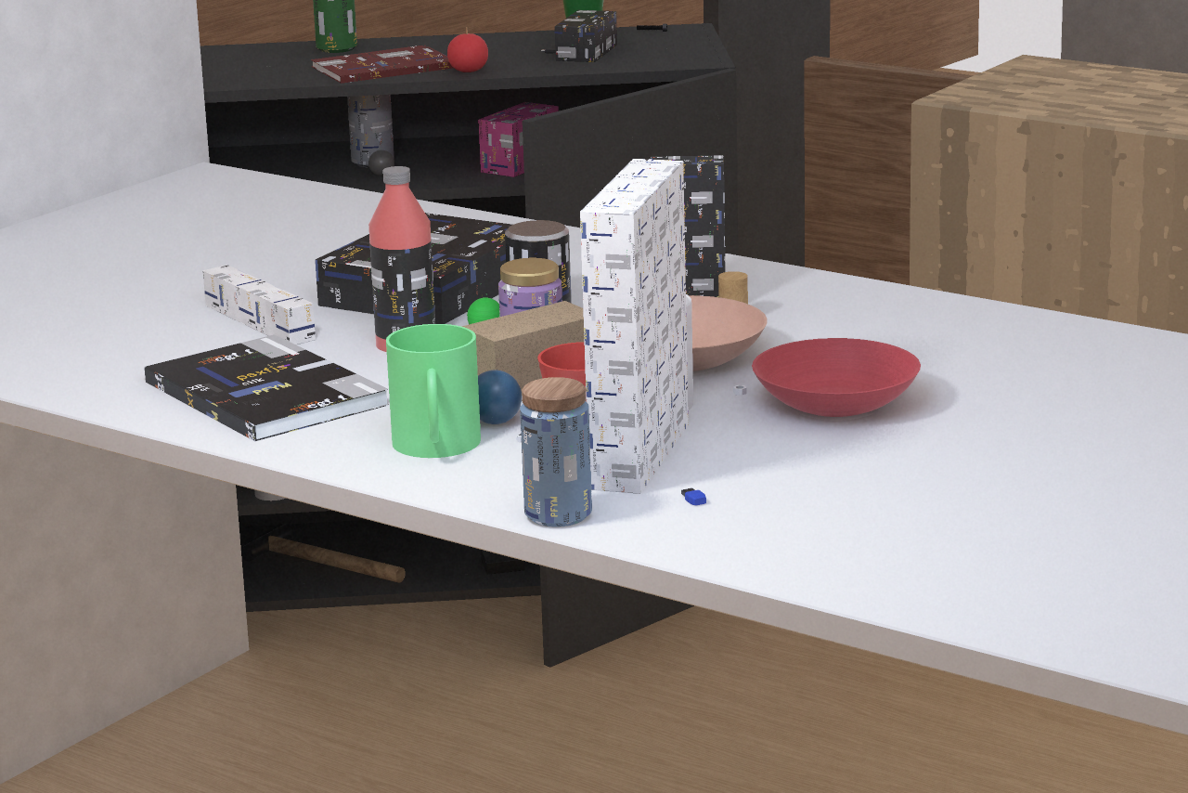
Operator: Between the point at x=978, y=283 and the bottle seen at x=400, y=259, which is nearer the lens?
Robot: bottle seen at x=400, y=259
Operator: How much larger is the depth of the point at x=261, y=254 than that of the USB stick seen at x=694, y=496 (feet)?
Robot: 2.7
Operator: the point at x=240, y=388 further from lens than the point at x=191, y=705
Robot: No.
